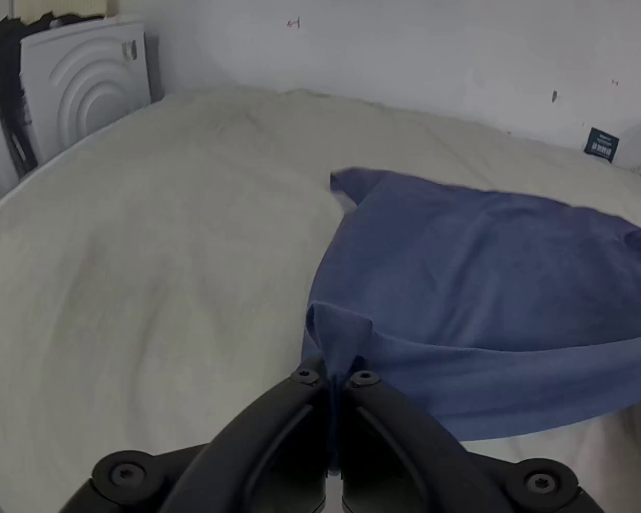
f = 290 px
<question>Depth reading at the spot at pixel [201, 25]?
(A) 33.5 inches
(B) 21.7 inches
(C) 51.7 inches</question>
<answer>(A) 33.5 inches</answer>
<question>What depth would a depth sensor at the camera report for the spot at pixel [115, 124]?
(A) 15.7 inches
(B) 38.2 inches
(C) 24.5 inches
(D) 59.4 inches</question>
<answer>(C) 24.5 inches</answer>
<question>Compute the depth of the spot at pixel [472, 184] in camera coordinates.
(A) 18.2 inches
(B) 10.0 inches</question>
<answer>(A) 18.2 inches</answer>
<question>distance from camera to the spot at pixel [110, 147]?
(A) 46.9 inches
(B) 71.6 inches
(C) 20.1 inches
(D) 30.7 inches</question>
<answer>(C) 20.1 inches</answer>
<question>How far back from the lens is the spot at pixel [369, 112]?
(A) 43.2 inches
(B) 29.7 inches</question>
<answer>(B) 29.7 inches</answer>
